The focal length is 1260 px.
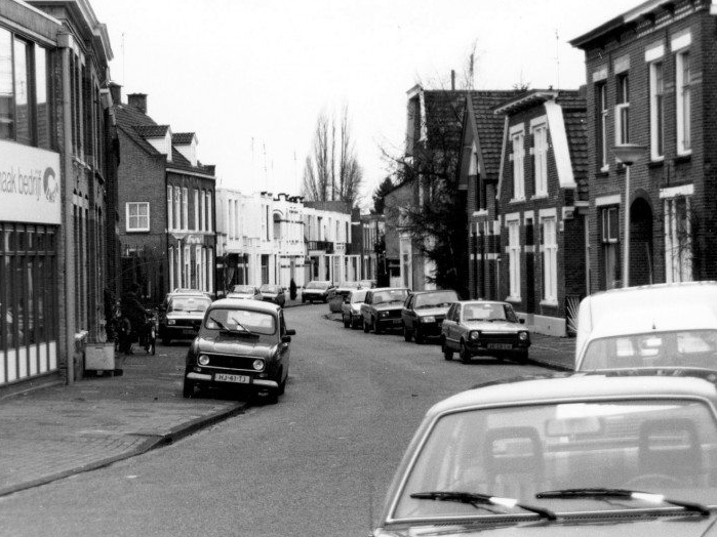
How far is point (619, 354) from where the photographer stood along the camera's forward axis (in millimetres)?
11694

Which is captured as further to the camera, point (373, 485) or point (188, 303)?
point (188, 303)

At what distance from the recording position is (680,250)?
29.0 metres

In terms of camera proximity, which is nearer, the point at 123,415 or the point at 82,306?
the point at 123,415

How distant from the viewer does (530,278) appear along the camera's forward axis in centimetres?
4400

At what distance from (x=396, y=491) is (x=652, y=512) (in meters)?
1.08

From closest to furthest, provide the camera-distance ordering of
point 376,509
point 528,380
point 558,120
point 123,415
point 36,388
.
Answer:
1. point 528,380
2. point 376,509
3. point 123,415
4. point 36,388
5. point 558,120

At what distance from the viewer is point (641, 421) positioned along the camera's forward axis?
199 inches

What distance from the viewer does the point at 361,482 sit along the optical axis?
12259mm

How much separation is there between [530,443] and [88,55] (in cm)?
2976

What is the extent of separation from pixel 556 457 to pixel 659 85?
27591 mm

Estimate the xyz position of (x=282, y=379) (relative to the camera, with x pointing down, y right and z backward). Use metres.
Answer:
(2.08, -1.42, -23.56)

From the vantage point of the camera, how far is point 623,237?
3357 cm

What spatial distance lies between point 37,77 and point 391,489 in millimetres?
19709

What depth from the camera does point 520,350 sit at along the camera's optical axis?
31.3 meters

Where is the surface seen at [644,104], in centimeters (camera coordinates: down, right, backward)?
(-417, 725, -3176)

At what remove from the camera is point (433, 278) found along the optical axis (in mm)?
59433

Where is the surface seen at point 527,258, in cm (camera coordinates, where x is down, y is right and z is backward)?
(-34, 595, -4415)

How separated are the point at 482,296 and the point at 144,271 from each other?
770 inches

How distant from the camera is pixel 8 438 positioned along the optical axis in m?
16.2

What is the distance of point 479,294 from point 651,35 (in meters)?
22.6

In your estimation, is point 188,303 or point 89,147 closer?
point 89,147

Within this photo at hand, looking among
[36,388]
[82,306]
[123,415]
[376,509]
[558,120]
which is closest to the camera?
[376,509]
